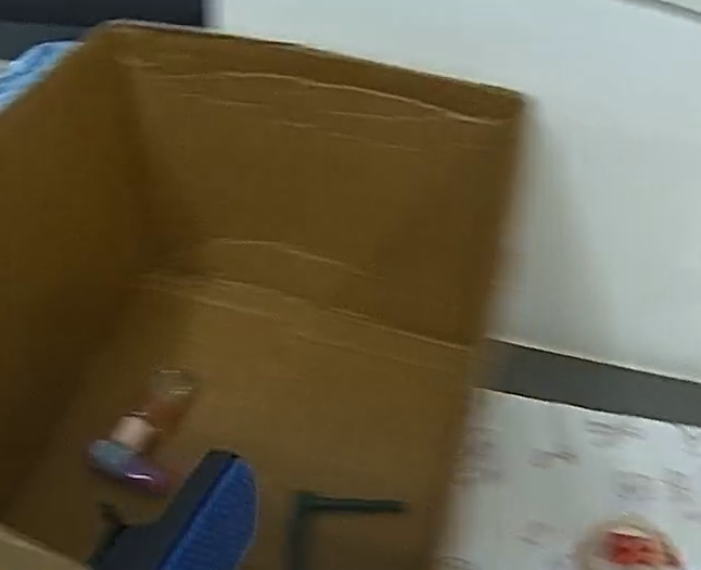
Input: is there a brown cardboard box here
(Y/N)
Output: Y
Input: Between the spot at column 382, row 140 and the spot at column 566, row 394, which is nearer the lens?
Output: the spot at column 382, row 140
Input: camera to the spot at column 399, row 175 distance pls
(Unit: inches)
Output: approximately 15.9 in
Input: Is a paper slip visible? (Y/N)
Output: N
